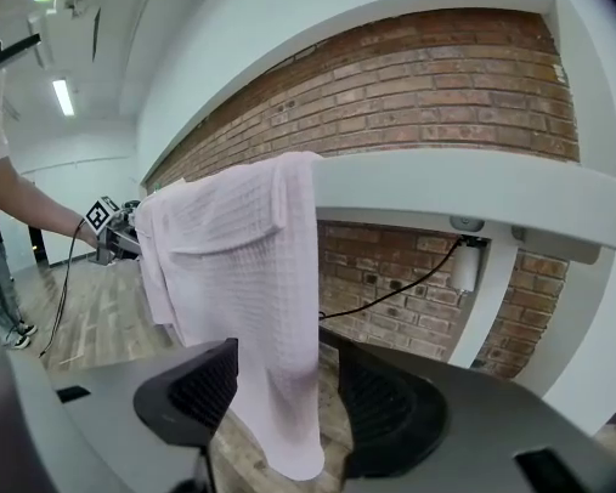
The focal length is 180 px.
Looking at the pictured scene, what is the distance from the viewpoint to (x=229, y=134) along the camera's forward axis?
103.9 centimetres

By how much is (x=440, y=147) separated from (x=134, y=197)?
5.024 metres

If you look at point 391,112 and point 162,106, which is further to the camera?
point 162,106

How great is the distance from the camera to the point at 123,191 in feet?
9.220

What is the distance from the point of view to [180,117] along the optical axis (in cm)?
116.8

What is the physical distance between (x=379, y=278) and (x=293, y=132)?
0.731 m

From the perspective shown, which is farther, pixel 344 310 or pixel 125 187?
pixel 125 187

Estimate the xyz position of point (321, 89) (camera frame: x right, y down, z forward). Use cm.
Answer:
(7.0, -65.2, 63.8)

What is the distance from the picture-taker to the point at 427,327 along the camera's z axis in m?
0.613

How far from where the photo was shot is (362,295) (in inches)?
29.68

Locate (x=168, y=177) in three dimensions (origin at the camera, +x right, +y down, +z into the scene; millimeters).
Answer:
(-1842, -948, 1983)

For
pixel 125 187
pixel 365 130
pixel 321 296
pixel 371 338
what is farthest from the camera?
pixel 125 187

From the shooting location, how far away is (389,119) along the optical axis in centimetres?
53.9

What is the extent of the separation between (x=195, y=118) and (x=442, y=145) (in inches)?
60.04

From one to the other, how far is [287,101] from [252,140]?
0.987ft

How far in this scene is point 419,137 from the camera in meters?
0.503

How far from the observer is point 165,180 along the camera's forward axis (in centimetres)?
207.8

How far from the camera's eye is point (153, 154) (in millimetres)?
1872

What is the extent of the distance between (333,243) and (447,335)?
0.582m

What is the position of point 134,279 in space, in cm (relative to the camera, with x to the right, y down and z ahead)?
(-198.7, 37.2, 156.4)

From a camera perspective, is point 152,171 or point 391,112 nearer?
point 391,112

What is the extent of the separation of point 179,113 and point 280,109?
3.783 feet

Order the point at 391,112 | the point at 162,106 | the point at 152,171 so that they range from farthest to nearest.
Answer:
1. the point at 152,171
2. the point at 162,106
3. the point at 391,112
